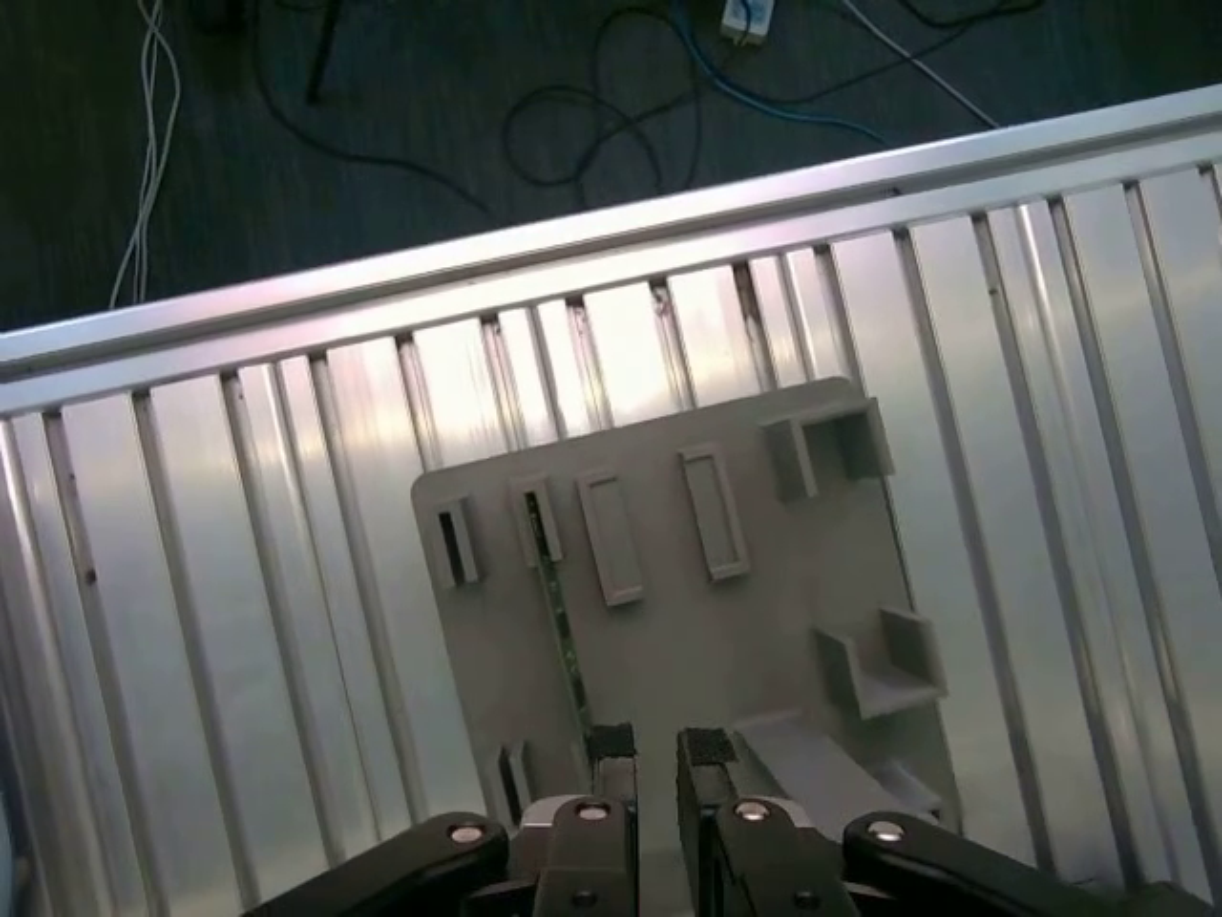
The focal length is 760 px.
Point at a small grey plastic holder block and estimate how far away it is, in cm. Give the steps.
Pixel: (905, 679)
Edges: (823, 677), (936, 648)
Apparent size = √((936 − 823)² + (677 − 648)²) = 117 px
Actual size ≈ 4.9 cm
Distance from the camera = focal length × actual size / apparent size = 760 × 4.9 / 117 = 31.8 cm
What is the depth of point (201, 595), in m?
0.334
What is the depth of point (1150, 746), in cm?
35.5
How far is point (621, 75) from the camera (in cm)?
119.0
